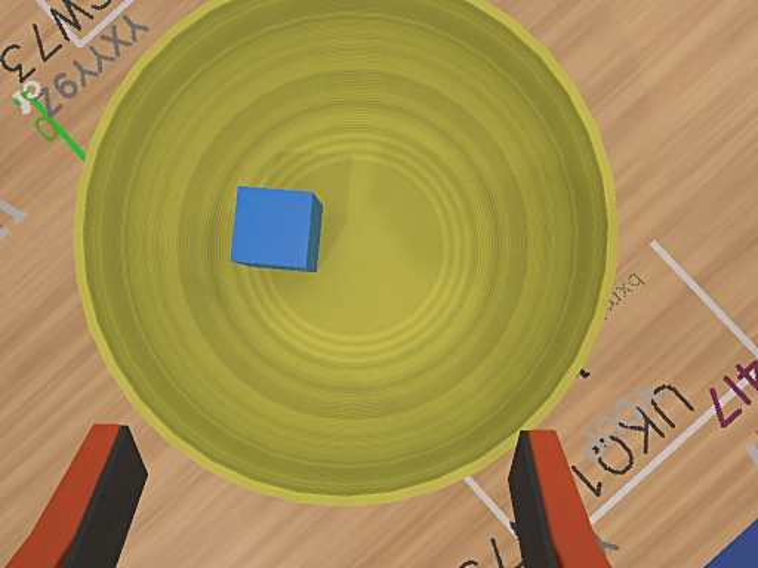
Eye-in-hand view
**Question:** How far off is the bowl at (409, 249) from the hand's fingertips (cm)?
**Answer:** 12.4

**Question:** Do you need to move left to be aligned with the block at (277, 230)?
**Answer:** Yes.

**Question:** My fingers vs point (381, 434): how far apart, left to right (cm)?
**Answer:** right by 1.1

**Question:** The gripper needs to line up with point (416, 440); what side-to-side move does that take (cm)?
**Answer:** right by 2.2

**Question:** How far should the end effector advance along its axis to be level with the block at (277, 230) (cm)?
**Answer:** 10.0

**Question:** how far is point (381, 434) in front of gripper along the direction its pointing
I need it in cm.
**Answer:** 5.6

